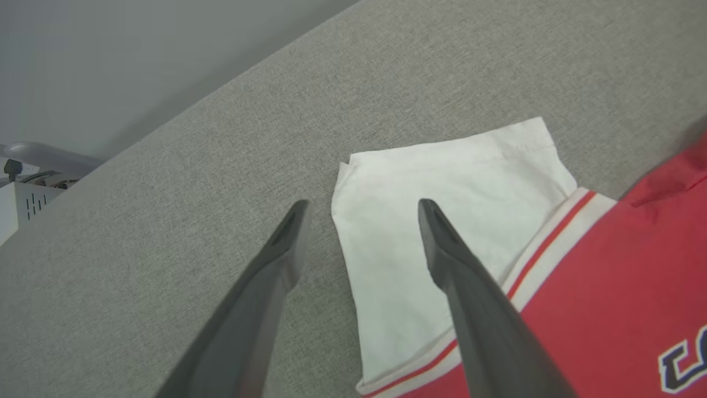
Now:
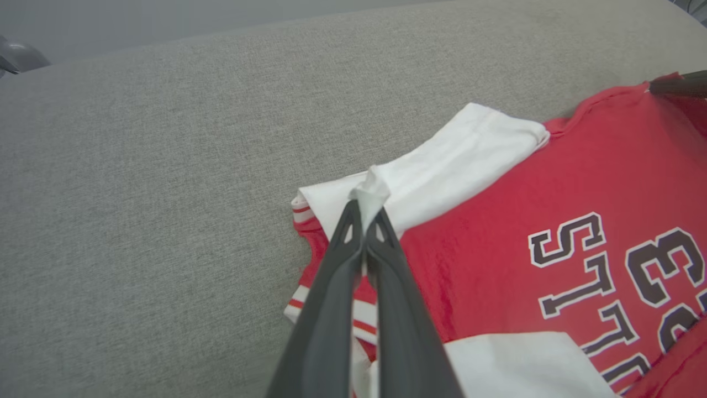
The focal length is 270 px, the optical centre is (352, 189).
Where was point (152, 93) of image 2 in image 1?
[159, 251]
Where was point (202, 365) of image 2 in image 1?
out of view
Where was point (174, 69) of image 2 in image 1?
[170, 206]
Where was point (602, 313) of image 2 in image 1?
out of view
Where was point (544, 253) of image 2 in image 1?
[679, 373]
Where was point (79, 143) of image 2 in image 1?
[113, 334]
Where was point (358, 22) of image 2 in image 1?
[370, 49]
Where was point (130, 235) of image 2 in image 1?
out of view
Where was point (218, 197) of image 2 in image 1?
[275, 383]
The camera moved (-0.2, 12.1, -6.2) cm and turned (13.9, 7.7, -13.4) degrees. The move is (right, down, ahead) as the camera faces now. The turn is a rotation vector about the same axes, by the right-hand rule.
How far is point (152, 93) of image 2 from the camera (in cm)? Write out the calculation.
In image 1: (159, 251)
Lens distortion: small
Without the rotation = (159, 251) rotated by (-13.9, -7.7, 13.4) degrees = (60, 275)
Disparity in y = 275 - 93 = 182 px
Pixels from centre = 275 - 189 = 86 px
Depth = (focal length * move down - pixels from centre * move ahead) / disparity = (270 * 12.1 - 86 * (-6.2)) / 182 = (3267 - (-533.2)) / 182 = 3800.2 / 182 = 20.9 cm
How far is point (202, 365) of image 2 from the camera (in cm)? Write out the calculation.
In image 1: out of view, so can't triangulate
Depth by eye ≈ 13.7 cm
